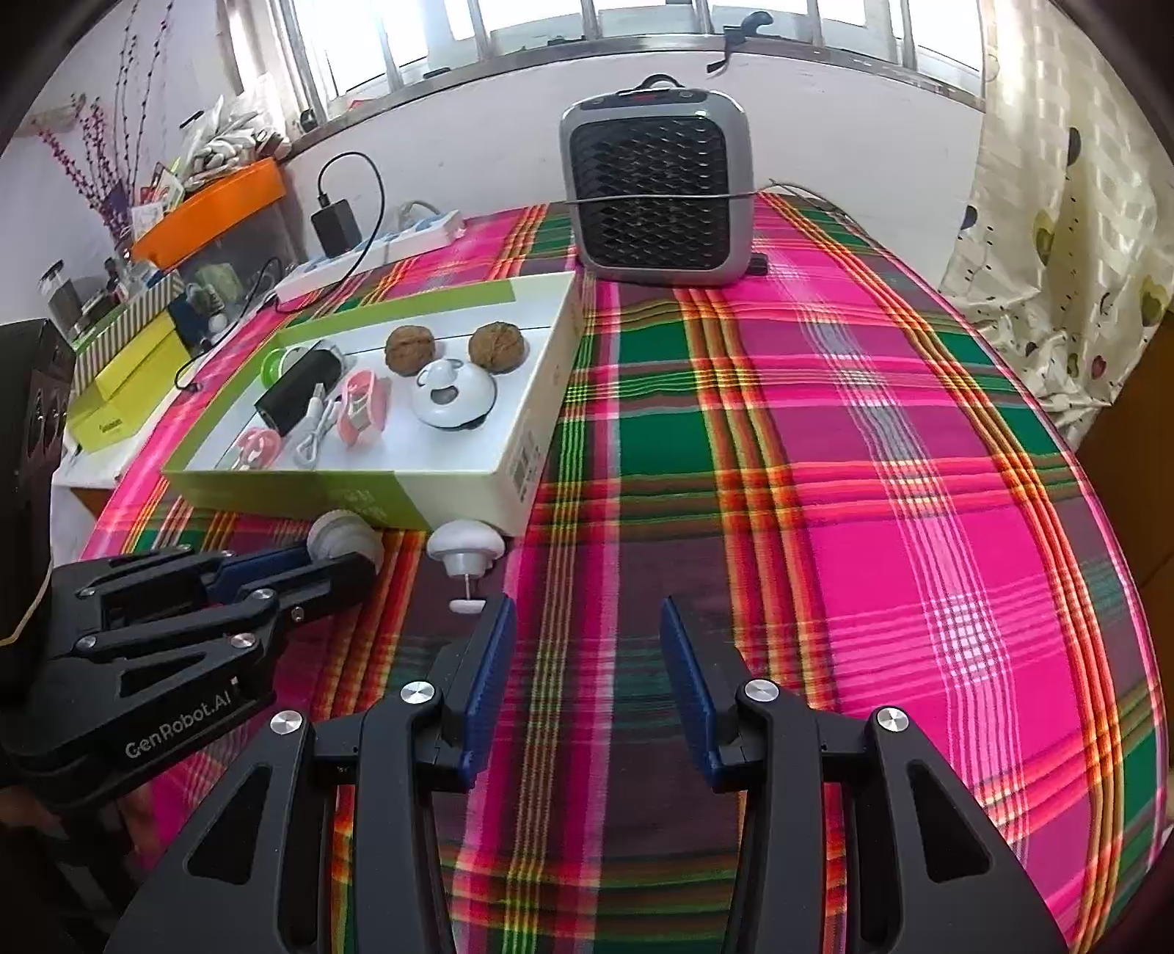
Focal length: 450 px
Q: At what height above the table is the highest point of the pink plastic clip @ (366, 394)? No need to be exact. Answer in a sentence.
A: The top of the pink plastic clip @ (366, 394) is 0.02 m above the table.
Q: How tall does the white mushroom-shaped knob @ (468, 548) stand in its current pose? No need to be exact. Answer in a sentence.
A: In this pose, the height of the white mushroom-shaped knob @ (468, 548) is 0.02 m.
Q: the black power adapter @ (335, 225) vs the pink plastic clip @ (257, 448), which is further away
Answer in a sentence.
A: Of the two, the black power adapter @ (335, 225) and the pink plastic clip @ (257, 448), the farther is the black power adapter.
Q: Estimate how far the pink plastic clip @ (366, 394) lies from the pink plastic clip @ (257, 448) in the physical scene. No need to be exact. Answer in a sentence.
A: Taking depth into account, the pink plastic clip @ (257, 448) and the pink plastic clip @ (366, 394) are 0.07 m apart.
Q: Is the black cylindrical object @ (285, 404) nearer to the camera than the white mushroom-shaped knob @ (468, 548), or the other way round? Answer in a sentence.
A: Between the white mushroom-shaped knob @ (468, 548) and the black cylindrical object @ (285, 404), the lens is nearest to the white mushroom-shaped knob.
